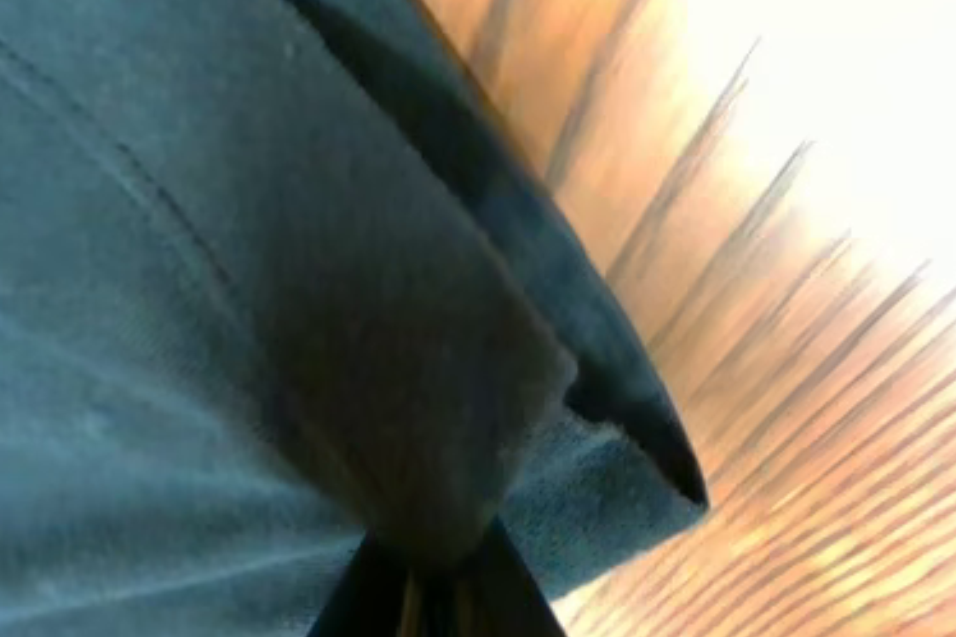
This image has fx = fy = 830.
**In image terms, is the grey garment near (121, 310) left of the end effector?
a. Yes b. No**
a. Yes

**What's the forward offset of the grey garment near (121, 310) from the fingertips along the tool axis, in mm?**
12 millimeters.

